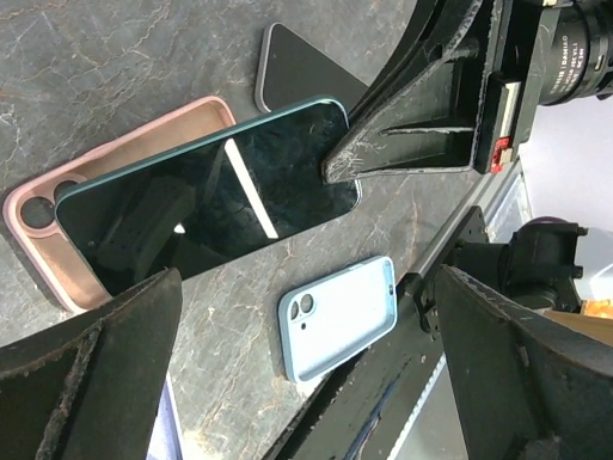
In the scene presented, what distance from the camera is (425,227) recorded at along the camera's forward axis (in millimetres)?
543

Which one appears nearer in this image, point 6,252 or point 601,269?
point 6,252

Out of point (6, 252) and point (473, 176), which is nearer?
point (6, 252)

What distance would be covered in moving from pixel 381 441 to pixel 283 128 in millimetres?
363

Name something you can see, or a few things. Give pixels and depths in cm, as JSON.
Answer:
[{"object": "case", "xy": [36, 233], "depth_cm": 23.7}, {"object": "phone", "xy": [204, 200], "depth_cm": 22.8}]

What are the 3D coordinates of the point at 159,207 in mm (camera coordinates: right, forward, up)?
(-70, 223, 11)

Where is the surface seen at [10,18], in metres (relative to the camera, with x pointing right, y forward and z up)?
(-0.146, 0.228, 0.104)

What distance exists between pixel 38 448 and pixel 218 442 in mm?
274

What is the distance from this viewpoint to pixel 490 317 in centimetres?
10.4

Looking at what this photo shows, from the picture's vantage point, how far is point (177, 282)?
14.7 cm

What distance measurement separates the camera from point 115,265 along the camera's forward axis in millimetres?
230

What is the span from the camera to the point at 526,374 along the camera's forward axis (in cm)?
8.7

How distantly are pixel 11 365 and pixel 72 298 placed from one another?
19.1 centimetres

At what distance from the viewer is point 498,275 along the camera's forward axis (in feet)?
1.719

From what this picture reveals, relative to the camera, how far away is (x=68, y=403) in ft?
0.272

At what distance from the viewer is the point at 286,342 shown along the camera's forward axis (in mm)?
363

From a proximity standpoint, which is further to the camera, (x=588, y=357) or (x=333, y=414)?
(x=333, y=414)

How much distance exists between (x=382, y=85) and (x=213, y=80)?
135 millimetres
